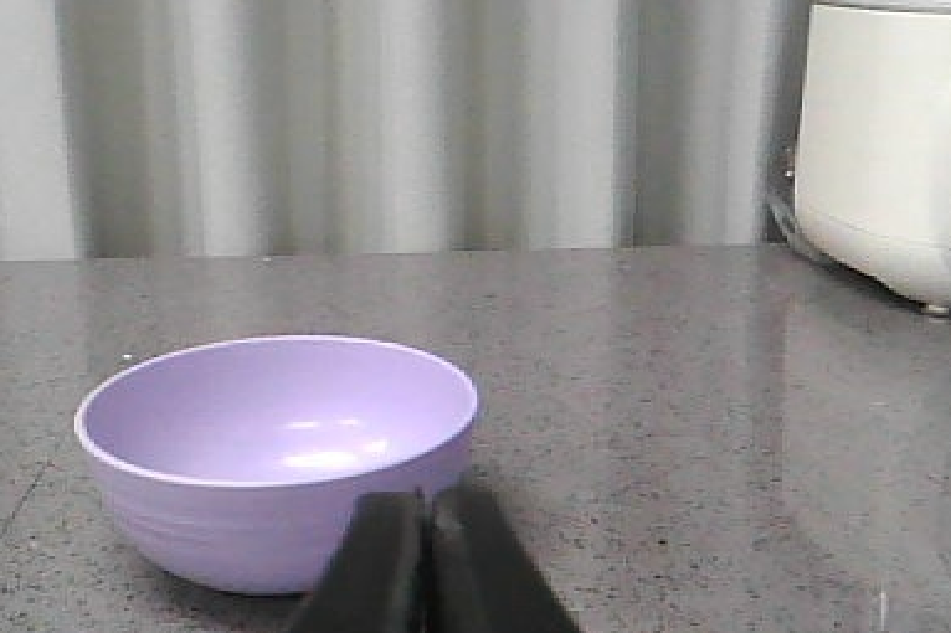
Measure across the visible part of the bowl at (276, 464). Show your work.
Physical span ~ 11.5 cm
Opposite edges: (90, 464), (468, 464)
Span in the image = 468 - 90 = 378 px
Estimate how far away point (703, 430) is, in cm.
52.9
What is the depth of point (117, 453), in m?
0.42
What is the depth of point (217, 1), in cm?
78.9
